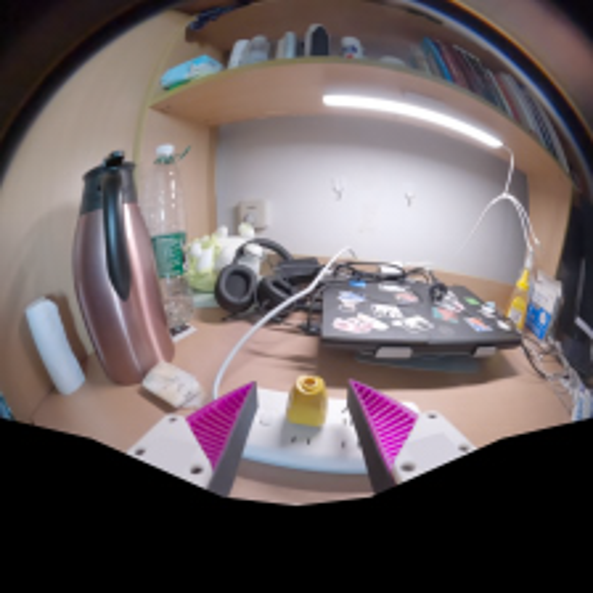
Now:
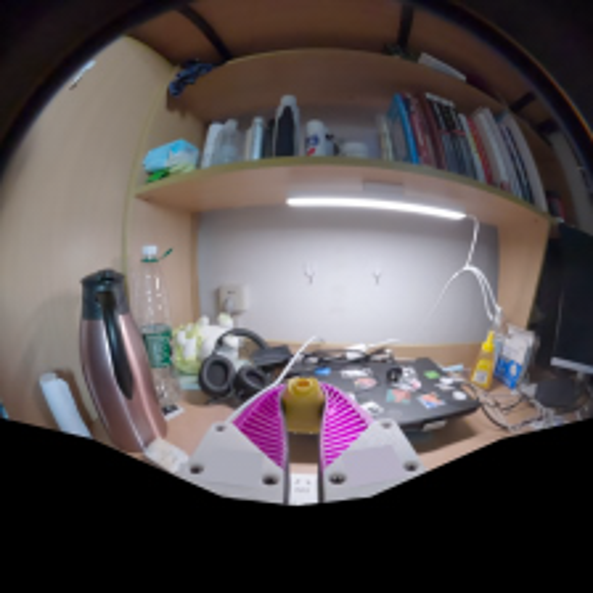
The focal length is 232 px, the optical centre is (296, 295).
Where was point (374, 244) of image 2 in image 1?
[407, 166]
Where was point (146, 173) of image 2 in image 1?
[164, 89]
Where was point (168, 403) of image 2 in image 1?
[177, 324]
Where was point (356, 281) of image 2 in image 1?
[387, 201]
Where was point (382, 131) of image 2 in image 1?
[418, 54]
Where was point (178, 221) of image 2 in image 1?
[196, 134]
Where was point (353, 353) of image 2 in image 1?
[389, 268]
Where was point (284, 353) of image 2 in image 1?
[313, 264]
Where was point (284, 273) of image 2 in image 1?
[311, 188]
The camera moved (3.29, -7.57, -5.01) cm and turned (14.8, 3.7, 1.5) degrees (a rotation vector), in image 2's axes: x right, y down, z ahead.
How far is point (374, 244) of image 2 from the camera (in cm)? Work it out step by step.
In image 1: (407, 166)
Lens distortion: too large to triangulate
Depth ≈ 71.0 cm
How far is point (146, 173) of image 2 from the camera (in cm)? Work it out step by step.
In image 1: (164, 89)
Lens distortion: too large to triangulate
Depth ≈ 40.2 cm
